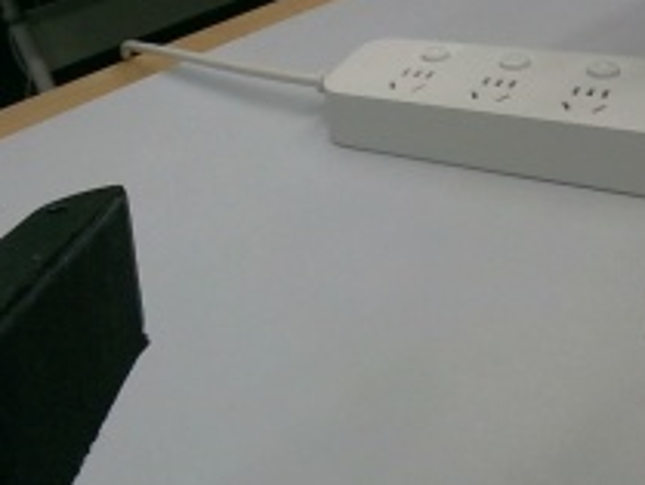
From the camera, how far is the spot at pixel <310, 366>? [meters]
0.238 meters

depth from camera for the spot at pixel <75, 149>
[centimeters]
40.6 centimeters

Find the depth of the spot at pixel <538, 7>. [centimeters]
47.1 centimeters

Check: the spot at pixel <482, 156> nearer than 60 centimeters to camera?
yes

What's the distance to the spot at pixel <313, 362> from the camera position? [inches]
9.4 inches

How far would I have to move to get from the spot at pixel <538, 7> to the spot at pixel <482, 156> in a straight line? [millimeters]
218 millimeters

